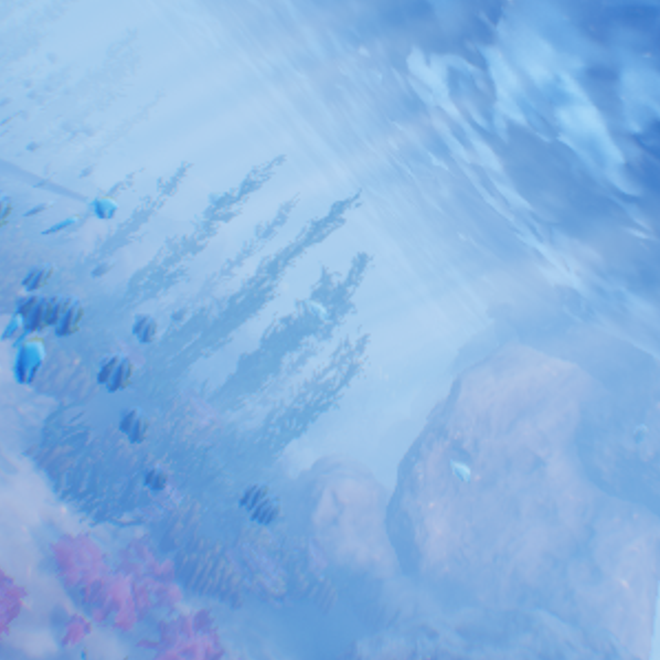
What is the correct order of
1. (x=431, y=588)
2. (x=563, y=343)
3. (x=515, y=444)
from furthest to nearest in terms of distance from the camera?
1. (x=563, y=343)
2. (x=515, y=444)
3. (x=431, y=588)

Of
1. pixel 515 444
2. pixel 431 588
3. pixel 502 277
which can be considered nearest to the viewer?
pixel 431 588

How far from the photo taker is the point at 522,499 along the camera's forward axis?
22628 mm

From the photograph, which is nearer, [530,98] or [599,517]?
[530,98]

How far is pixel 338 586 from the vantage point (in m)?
20.4

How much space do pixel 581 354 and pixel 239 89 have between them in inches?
1621

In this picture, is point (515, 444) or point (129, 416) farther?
point (515, 444)

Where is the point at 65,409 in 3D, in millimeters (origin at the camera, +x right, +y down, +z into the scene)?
(-5256, 1378, 16185)

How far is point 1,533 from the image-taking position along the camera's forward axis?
12.8m

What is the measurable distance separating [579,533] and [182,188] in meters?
37.5

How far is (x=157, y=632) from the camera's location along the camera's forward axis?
1376 centimetres

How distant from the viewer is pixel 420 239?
43243mm

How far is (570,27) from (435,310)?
53879 mm

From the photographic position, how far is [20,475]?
1460 cm

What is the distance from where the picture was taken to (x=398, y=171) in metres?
33.4

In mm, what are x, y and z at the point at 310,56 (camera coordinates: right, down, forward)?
(-858, -12128, 29862)

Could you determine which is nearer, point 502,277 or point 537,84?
point 537,84

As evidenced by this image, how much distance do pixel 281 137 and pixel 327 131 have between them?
2042cm

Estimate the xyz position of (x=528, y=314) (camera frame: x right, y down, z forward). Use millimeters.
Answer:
(8950, -804, 31026)

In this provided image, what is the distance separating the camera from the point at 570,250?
72.7 ft

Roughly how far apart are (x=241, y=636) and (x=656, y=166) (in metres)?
12.3

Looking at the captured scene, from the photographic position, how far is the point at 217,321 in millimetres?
21344

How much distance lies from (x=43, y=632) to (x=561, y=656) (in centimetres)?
1139
